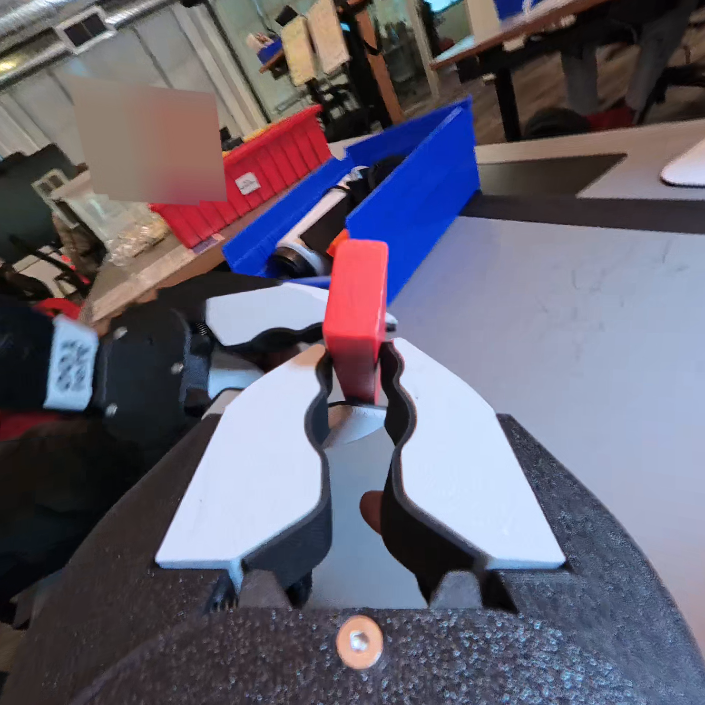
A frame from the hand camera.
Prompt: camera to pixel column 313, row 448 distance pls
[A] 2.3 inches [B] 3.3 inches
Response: [B]

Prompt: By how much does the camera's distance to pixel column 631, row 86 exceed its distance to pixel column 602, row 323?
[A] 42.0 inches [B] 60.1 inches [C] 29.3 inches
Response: [B]

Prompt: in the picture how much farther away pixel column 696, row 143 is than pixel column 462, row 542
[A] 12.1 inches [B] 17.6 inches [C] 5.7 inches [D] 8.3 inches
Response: [A]

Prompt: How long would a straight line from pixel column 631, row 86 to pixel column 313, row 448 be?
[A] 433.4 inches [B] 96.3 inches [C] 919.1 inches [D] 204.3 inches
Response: [B]

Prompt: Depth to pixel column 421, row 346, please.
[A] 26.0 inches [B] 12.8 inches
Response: [B]

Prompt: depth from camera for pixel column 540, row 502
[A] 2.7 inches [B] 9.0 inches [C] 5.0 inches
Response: [A]

